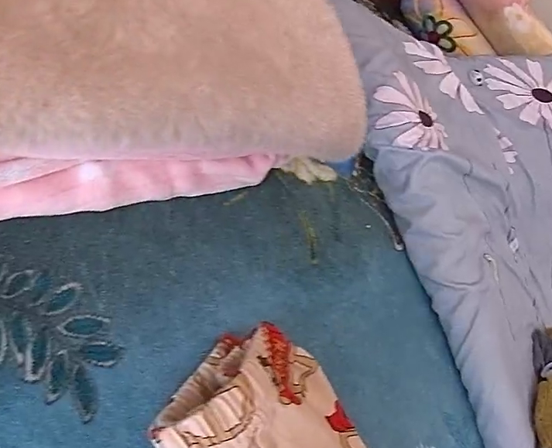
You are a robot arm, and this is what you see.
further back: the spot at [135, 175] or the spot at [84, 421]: spot at [135, 175]
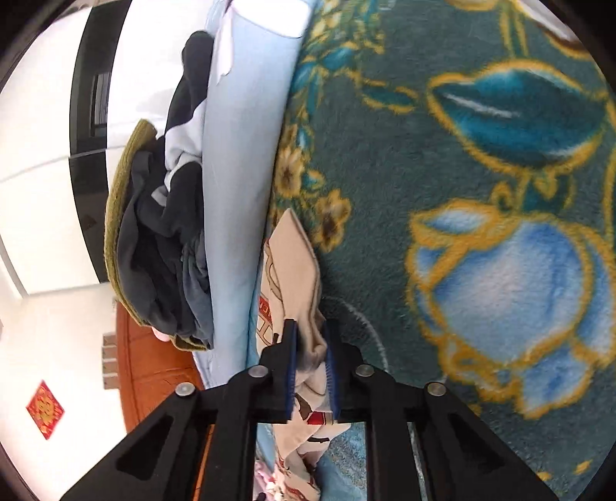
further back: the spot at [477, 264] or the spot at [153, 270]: spot at [153, 270]
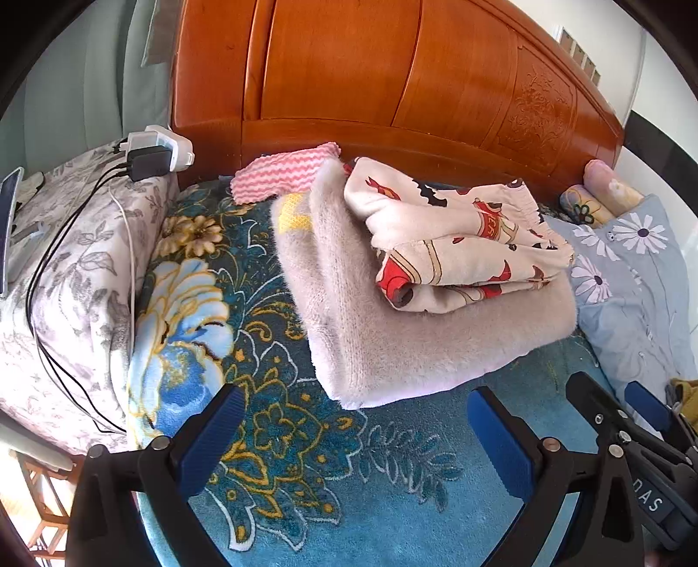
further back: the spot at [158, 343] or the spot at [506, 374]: spot at [506, 374]
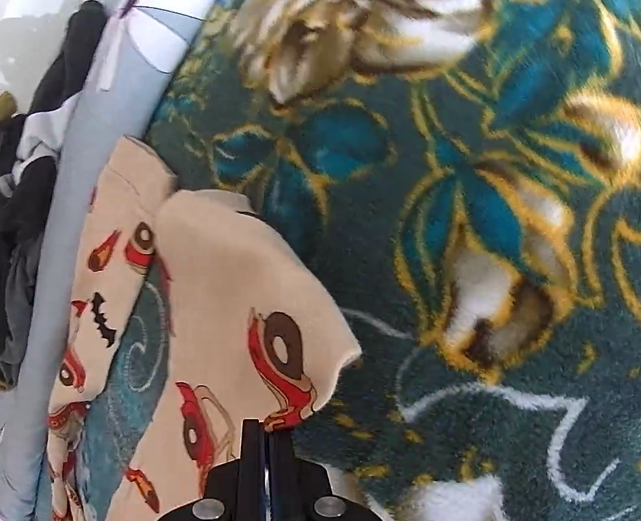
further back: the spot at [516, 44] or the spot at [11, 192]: spot at [11, 192]
